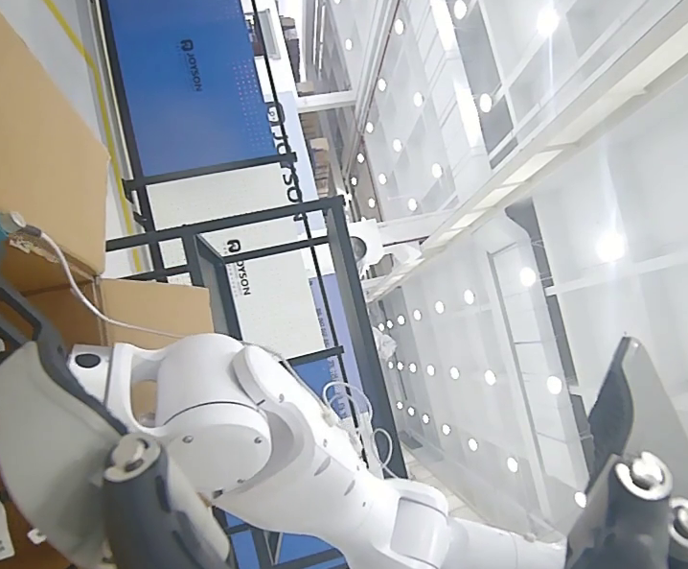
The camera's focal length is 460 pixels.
(1) Could you figure out which of point (659, 224) and point (413, 318) is farther away?
A) point (659, 224)
B) point (413, 318)
Solution: B
(2) Could you figure out which of point (452, 257) and point (249, 364) is farther away?
A) point (452, 257)
B) point (249, 364)
Solution: A
(3) Could you figure out which of point (425, 287) and point (199, 95) is farther away?
A) point (425, 287)
B) point (199, 95)
Solution: A
(4) Depth reading at point (277, 465)?
A) 2.1 feet
B) 1.1 feet
C) 4.3 feet
Solution: B
(5) Distance, point (659, 224) to point (199, 95)?
A) 13.3 feet
B) 55.3 feet
C) 27.1 feet
D) 112.8 feet
Solution: A
